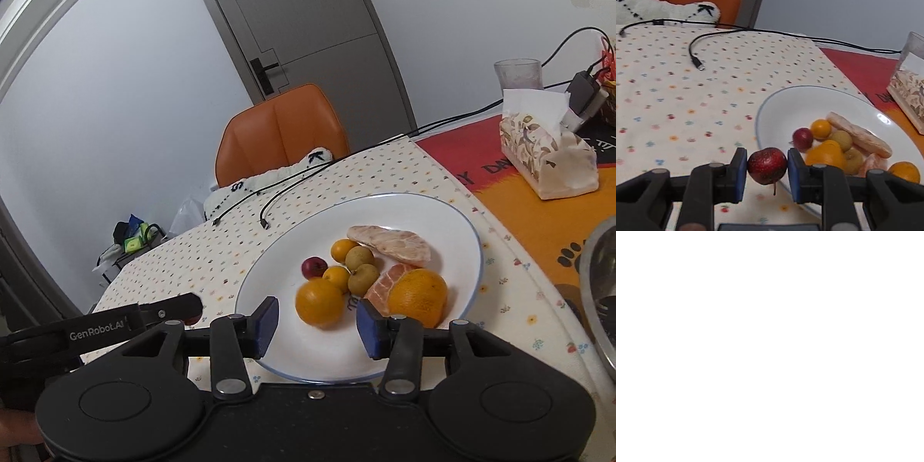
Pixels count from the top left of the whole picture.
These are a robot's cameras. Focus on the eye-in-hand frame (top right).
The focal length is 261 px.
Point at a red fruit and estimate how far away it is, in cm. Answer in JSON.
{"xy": [766, 166], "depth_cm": 13.7}
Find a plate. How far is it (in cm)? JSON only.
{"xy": [781, 100], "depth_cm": 29.0}
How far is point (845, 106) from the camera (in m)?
0.328
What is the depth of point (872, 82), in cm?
51.3
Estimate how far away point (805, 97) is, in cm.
31.4
